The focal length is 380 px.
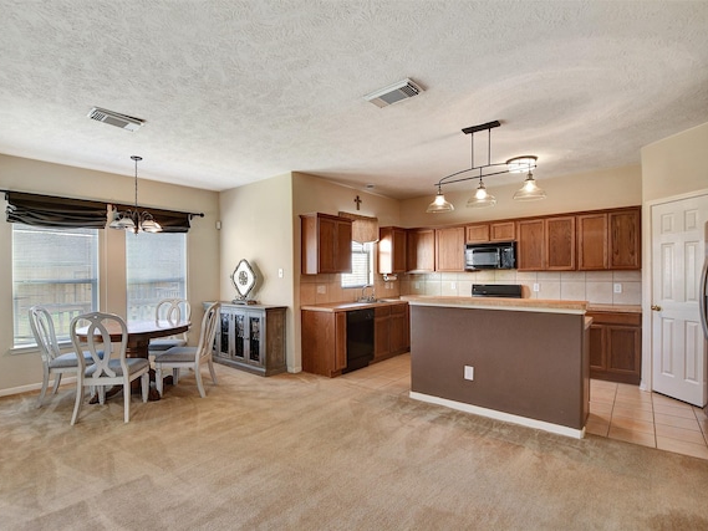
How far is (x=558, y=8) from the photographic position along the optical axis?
1984 mm

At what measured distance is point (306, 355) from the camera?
16.9 feet

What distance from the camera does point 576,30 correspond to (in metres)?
2.17

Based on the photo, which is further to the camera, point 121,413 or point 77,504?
point 121,413

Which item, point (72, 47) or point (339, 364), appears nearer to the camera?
point (72, 47)

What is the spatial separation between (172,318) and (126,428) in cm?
219

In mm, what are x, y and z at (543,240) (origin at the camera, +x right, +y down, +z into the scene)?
(2651, -348, 5413)

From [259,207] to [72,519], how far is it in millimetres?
4189

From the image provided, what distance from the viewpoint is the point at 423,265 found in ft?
21.7

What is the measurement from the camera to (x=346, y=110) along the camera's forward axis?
3166mm

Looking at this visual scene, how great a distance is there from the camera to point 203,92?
9.16 ft

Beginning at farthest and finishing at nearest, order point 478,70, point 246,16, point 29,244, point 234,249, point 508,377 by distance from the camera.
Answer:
point 234,249, point 29,244, point 508,377, point 478,70, point 246,16

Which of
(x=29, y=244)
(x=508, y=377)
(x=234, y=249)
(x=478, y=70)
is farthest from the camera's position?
(x=234, y=249)

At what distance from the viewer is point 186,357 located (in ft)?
13.2

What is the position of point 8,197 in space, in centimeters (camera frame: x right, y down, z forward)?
(-384, -76, 404)

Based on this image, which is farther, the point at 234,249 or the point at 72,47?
the point at 234,249

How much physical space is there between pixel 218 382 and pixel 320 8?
13.3 ft

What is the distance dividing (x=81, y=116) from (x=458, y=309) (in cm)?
380

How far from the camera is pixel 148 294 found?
5344 millimetres

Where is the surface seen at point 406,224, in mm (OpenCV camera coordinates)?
(987, -781, 7244)

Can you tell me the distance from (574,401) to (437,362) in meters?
1.20

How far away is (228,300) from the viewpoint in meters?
6.05

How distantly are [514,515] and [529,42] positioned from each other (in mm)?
2721
